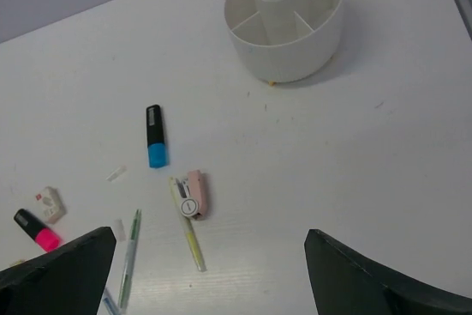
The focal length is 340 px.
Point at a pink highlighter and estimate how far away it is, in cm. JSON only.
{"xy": [40, 233], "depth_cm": 51.8}
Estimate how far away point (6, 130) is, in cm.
63.6
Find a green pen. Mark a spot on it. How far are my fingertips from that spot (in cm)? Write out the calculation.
Where the fingertips would meet: pixel (207, 236), depth ≈ 14.9 cm
Green pen: pixel (132, 243), depth ≈ 47.8 cm
Ahead = object depth - fingertip depth = 47.8 - 14.9 = 32.9 cm
Right of the fingertips ≈ -12.0 cm
Down from the fingertips ≈ 5.2 cm
Distance = √(ahead² + right² + down²) = √(32.9² + (-12.0)² + 5.2²) = 35.4 cm
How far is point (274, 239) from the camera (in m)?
0.42
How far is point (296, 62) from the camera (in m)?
0.42
